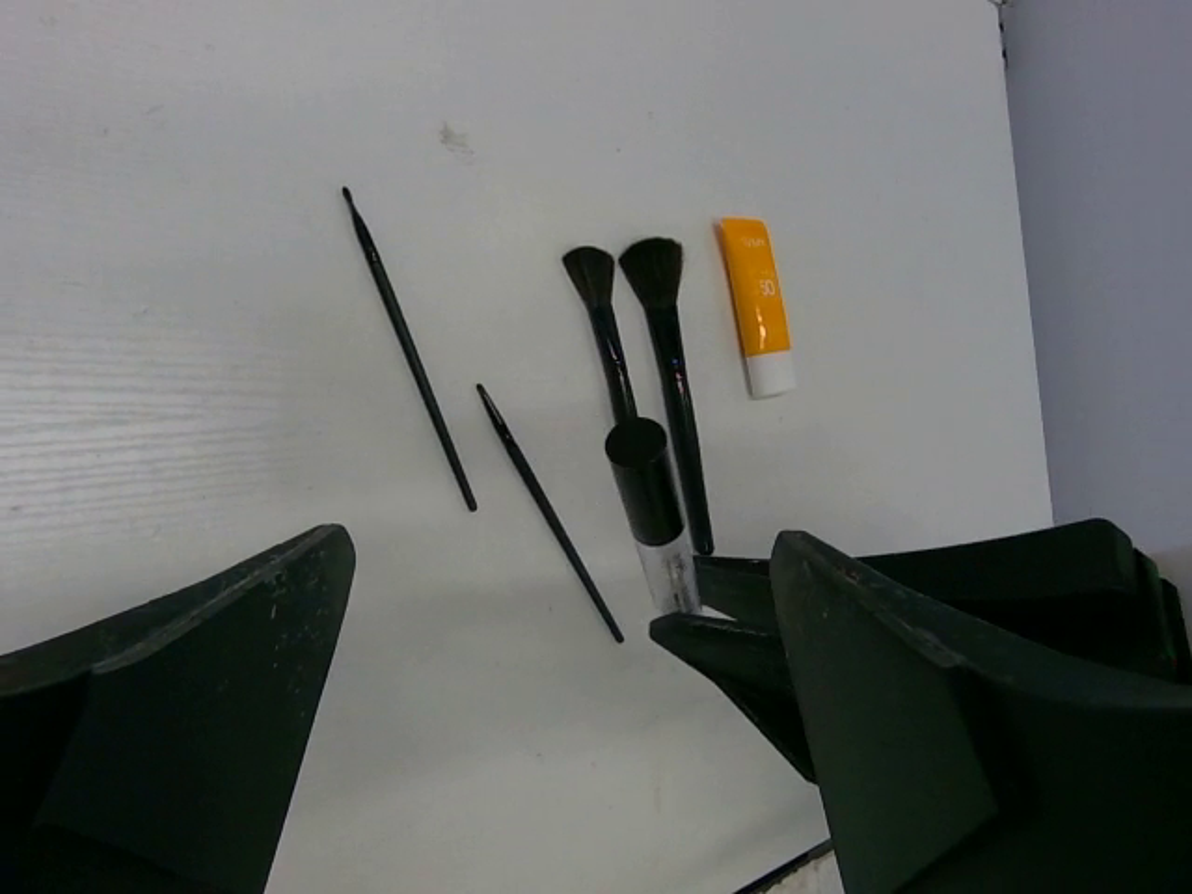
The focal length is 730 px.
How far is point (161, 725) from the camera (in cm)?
8.4
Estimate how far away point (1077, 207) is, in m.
0.723
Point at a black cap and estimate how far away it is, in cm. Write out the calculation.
Pixel: (636, 446)
Edges: (618, 487), (671, 477)
Size in the image = sqrt((671 - 618)**2 + (487 - 477)**2) = 54 px
Actual size ~ 1.2 cm
Distance from the camera = focal length * actual size / size in the image = 730 * 1.2 / 54 = 16.2 cm
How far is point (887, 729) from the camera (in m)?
0.093
